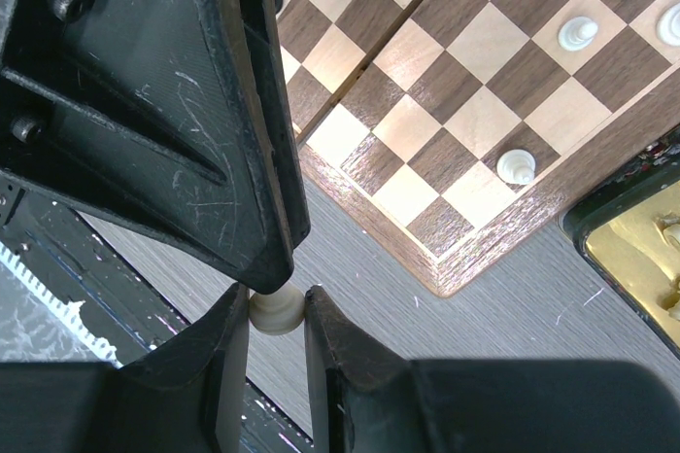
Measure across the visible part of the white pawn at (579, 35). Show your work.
Physical span ≈ 1.6 cm
Edges: (563, 24), (590, 42)
Apparent span = sqrt((590 - 563)^2 + (42 - 24)^2) = 32 px
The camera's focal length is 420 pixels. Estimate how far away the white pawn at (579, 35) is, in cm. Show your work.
Depth = focal length * physical span / apparent span = 420 * 1.6 / 32 = 21.0 cm
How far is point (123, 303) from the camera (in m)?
0.43
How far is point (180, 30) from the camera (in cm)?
8.4
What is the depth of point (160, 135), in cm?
9.5
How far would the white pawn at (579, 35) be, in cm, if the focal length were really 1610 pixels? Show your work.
Depth = focal length * physical span / apparent span = 1610 * 1.6 / 32 = 80.5 cm
